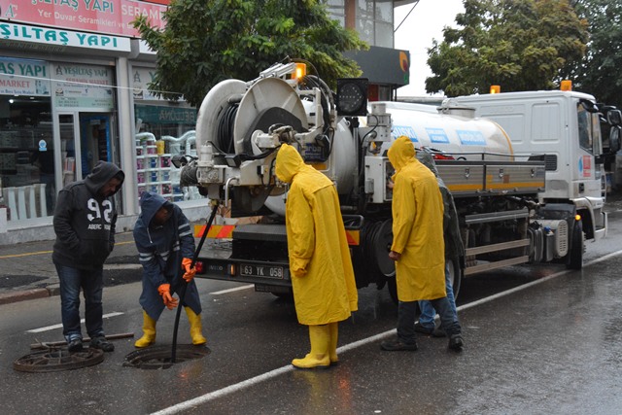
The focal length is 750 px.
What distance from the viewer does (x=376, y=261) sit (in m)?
7.64

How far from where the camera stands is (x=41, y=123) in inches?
582

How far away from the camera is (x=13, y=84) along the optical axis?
14148mm

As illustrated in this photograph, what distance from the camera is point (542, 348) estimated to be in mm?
6879

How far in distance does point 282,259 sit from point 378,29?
17464 mm

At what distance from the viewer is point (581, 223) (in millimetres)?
11727

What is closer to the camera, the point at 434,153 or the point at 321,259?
the point at 321,259

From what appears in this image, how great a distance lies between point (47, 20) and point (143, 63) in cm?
263

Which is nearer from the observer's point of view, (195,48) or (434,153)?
(434,153)

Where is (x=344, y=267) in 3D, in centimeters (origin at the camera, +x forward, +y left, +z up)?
(638, -28, -51)

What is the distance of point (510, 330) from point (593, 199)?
536 cm

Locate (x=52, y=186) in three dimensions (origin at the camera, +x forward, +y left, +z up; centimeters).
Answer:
(1496, 513, 43)

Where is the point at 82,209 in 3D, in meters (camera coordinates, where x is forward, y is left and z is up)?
(6.70, 2.04, -0.02)

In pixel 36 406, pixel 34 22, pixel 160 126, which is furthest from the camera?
pixel 160 126

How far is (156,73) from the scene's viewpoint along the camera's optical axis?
1208cm

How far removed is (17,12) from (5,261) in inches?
185

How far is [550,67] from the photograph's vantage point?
22.0m

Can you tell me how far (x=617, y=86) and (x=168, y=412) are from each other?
25.7 metres

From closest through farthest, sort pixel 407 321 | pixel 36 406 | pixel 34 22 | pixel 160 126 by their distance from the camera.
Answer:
pixel 36 406 → pixel 407 321 → pixel 34 22 → pixel 160 126

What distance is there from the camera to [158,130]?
56.3 ft

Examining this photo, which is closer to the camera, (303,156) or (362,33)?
(303,156)

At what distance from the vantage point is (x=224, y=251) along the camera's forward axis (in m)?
7.99

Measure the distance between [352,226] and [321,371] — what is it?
1.85 m
